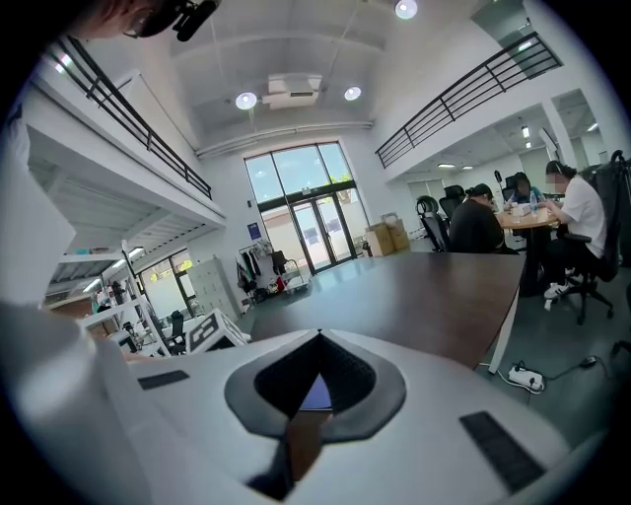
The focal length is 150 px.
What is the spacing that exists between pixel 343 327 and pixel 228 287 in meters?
4.349

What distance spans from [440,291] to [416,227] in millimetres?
6566

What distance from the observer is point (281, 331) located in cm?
64.6

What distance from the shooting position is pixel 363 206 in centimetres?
529.9

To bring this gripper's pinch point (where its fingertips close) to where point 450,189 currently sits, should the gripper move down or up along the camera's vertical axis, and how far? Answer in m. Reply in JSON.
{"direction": "up", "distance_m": 1.040}

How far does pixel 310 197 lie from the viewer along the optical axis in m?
4.842

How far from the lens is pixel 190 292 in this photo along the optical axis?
393.0 centimetres

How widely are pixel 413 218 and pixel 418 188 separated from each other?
1.529m

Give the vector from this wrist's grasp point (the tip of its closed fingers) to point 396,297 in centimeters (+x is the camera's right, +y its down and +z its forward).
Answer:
(35.3, 12.5, 50.2)

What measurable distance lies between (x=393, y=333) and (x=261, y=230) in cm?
443.8

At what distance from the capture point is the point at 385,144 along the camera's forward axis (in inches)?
174.69

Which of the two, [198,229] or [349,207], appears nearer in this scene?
[198,229]

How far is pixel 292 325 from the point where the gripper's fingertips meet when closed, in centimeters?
64.9

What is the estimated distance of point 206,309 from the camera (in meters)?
3.491

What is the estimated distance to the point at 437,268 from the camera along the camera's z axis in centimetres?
68.4

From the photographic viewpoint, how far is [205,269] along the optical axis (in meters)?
3.468

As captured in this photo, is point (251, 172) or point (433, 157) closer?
point (433, 157)

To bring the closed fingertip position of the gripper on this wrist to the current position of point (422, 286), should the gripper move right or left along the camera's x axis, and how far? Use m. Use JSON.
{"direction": "right", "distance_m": 0.481}

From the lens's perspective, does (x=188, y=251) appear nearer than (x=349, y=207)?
Yes

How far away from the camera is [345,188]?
513.7 centimetres

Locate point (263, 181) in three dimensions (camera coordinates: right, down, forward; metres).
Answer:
(-1.831, -2.500, 4.458)

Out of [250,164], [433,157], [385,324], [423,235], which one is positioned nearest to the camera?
[385,324]

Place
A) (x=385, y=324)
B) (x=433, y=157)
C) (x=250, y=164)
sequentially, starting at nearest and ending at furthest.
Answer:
(x=385, y=324) < (x=433, y=157) < (x=250, y=164)

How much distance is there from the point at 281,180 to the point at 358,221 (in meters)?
3.093

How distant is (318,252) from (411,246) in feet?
10.327

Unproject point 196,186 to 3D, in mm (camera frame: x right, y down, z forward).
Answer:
(-3164, -1826, 3002)

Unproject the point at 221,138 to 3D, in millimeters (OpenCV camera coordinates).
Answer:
(-3165, -3855, 3548)
